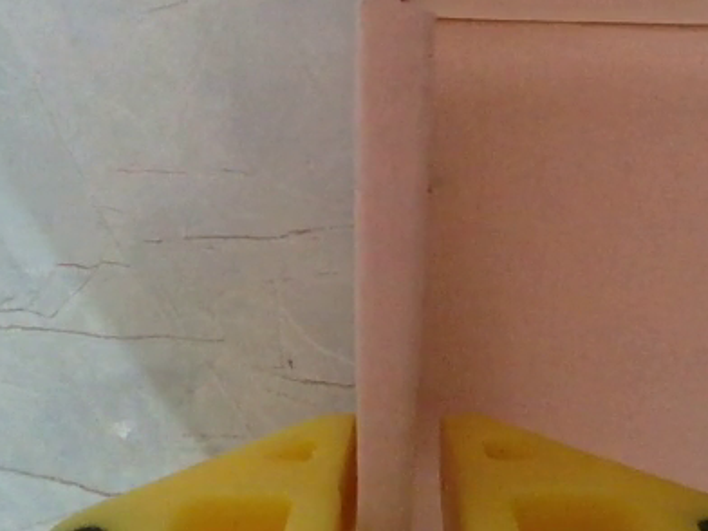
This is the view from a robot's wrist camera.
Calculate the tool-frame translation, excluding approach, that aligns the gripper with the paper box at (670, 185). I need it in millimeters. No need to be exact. right by 39 mm, then up by 27 mm
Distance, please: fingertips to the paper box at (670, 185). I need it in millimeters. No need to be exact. 53 mm
